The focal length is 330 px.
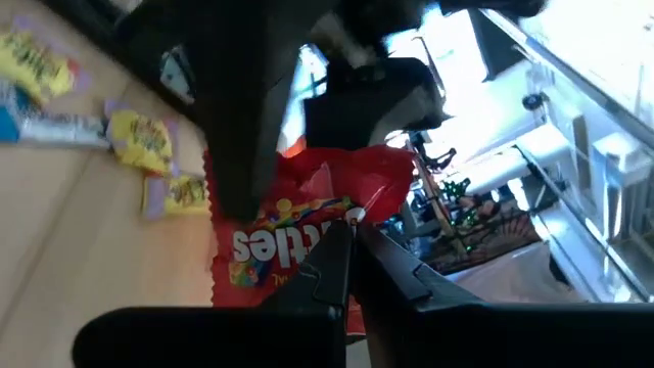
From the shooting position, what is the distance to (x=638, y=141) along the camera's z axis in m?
3.182

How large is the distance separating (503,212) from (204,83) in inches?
188.17

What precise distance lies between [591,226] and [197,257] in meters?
5.186

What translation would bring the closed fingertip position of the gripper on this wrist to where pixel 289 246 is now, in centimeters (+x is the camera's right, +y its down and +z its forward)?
(-2.3, 0.4, 0.4)

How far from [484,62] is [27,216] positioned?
481.3 cm

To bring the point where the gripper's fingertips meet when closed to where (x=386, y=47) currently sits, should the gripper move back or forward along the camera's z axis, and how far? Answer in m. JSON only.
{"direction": "forward", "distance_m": 0.042}

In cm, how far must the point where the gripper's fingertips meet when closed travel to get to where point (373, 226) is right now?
0.7

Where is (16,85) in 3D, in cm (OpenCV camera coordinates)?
(-24.4, -7.6, 26.0)

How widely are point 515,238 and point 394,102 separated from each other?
490.1 centimetres

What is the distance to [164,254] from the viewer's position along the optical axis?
1.036ft

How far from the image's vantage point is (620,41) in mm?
3004

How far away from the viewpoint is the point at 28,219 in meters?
0.232

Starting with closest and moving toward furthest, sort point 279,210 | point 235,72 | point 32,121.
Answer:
point 235,72 → point 279,210 → point 32,121

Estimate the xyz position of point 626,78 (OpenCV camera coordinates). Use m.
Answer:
(2.839, -0.972, 3.098)

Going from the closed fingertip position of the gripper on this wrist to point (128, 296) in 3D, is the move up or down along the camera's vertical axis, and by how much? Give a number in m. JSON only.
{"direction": "down", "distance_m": 0.075}

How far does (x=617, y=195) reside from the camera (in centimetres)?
365.8

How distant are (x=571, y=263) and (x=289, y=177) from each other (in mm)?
5288

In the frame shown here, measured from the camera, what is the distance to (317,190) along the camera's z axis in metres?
0.113

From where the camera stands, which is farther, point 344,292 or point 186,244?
point 186,244

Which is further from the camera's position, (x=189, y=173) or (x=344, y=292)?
(x=189, y=173)

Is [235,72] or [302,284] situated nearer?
[302,284]

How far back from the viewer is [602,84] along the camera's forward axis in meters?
3.375

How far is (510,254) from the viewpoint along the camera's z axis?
443.0 centimetres

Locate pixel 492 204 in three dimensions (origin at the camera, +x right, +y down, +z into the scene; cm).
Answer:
(211.7, 29.6, 420.7)

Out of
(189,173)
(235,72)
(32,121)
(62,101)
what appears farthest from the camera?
(189,173)

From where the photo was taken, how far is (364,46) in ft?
0.479

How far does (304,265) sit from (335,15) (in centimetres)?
9.8
